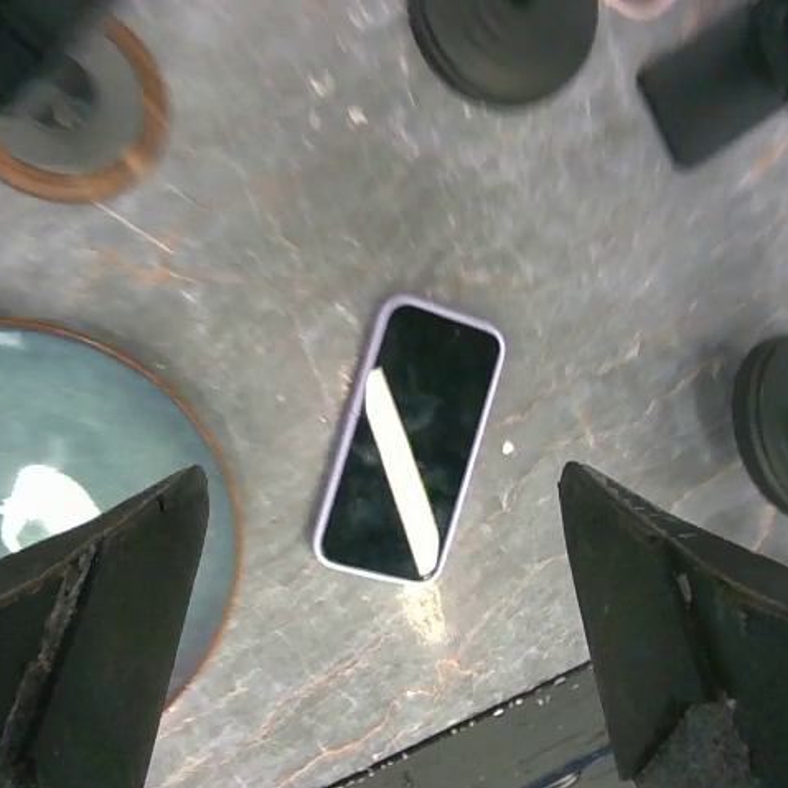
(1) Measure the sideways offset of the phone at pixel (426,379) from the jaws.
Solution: right by 22 millimetres
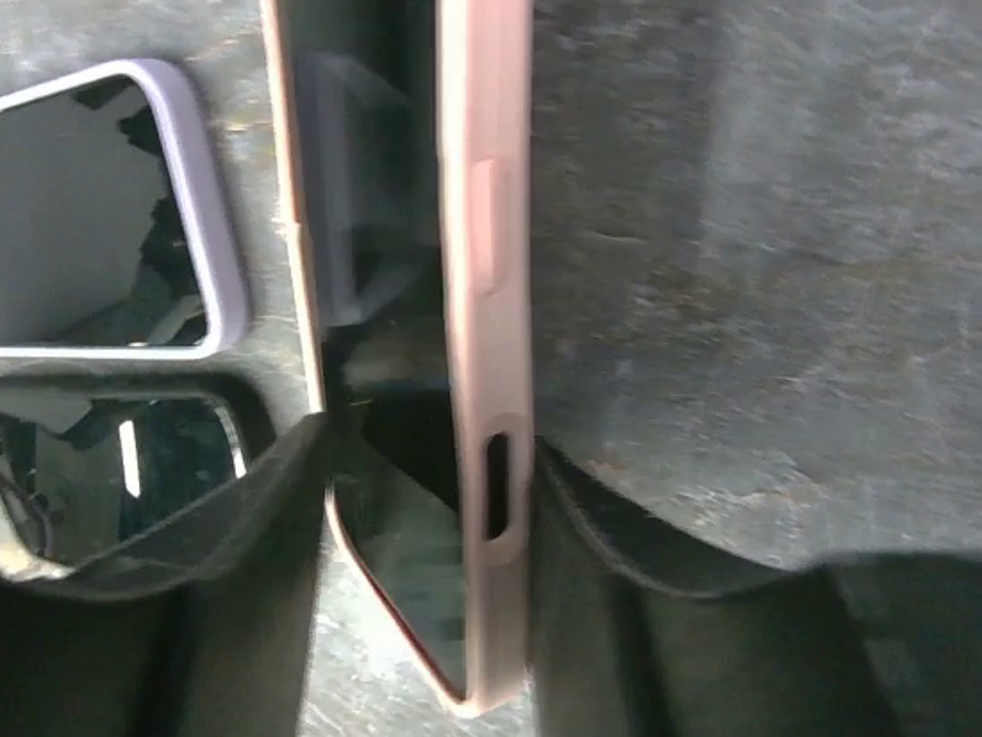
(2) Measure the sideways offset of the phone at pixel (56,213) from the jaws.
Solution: left by 102 millimetres
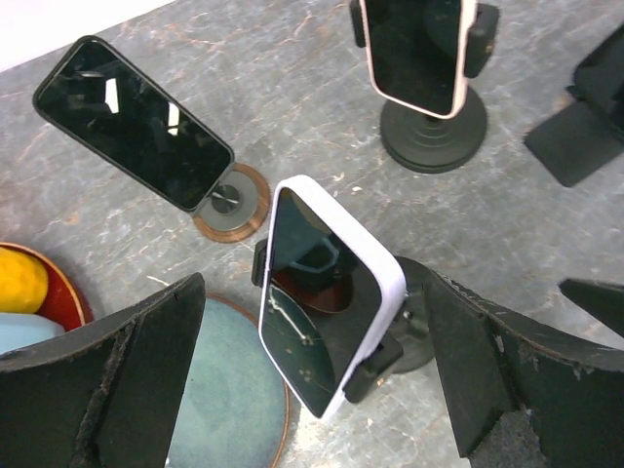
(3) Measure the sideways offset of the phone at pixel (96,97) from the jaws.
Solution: left by 169 millimetres
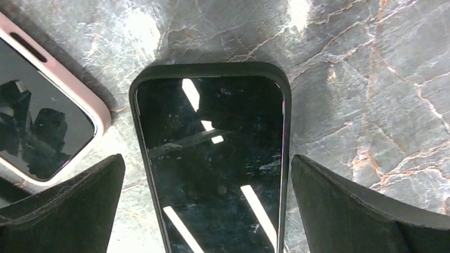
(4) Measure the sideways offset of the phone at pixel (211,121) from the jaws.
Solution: right by 2 millimetres
